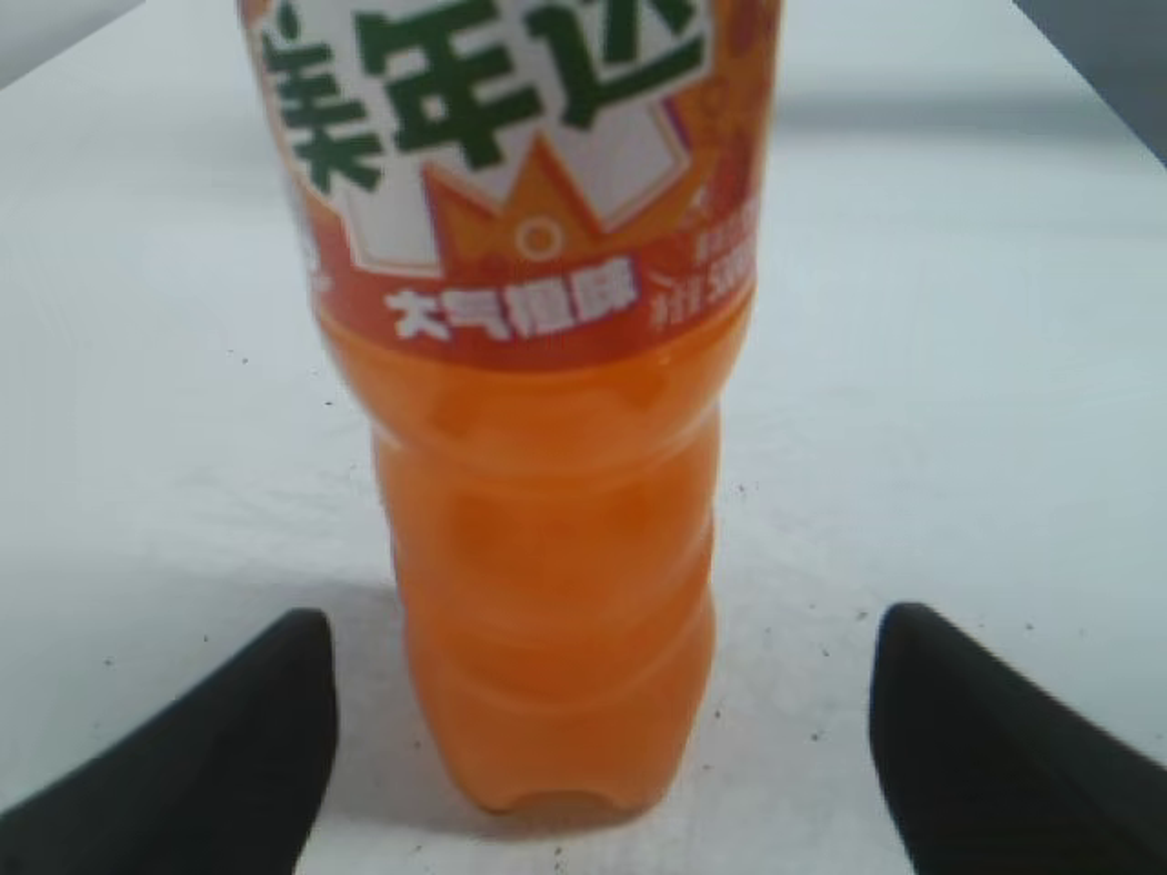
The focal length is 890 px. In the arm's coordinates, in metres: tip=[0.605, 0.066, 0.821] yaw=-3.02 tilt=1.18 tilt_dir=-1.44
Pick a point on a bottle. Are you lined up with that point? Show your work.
Bottle: at (524, 177)
Where the gripper would land if lowered vertically: (606, 853)
Error right in the picture ≈ -0.007 m
Error up in the picture ≈ 0.012 m
Picture right, in the arm's axes = (cos(yaw), sin(yaw)) = (cos(-3.02), sin(-3.02)) = (-0.993, -0.121)
Picture up, in the arm's axes = (-sin(yaw), cos(yaw)) = (0.121, -0.993)
Move = error right * picture right + error up * picture up = -0.007 * (-0.993, -0.121) + 0.012 * (0.121, -0.993) = (0.008, -0.011) m
Goal = tip + move = (0.605, 0.066) + (0.008, -0.011) = (0.613, 0.055) m
Length of the move = sqrt(0.008^2 + (-0.011)^2) = 0.014 m
Lined up (within 0.02 m)? 0.014 < 0.02, so yes
